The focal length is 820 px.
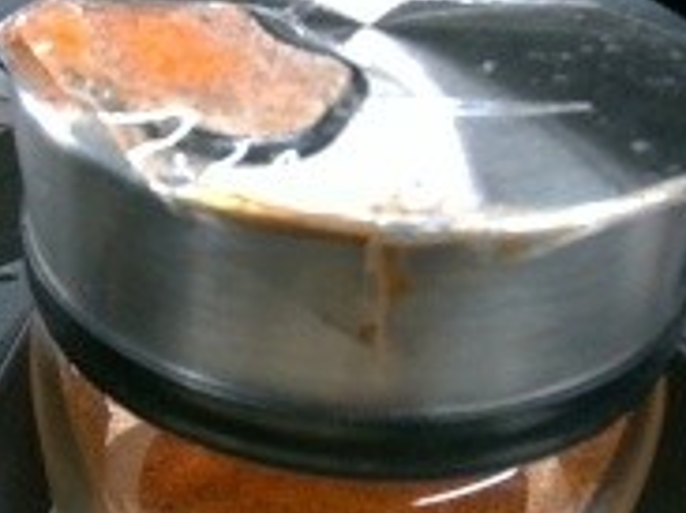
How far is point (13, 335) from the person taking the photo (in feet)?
0.257

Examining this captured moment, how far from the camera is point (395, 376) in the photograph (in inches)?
2.13

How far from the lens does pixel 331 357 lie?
53 millimetres

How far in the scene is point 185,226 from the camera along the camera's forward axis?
0.165 ft

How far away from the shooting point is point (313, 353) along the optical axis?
0.053 metres

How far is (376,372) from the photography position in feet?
0.177

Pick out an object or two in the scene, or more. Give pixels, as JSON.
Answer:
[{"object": "brushed silver metal lid", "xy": [357, 263]}]
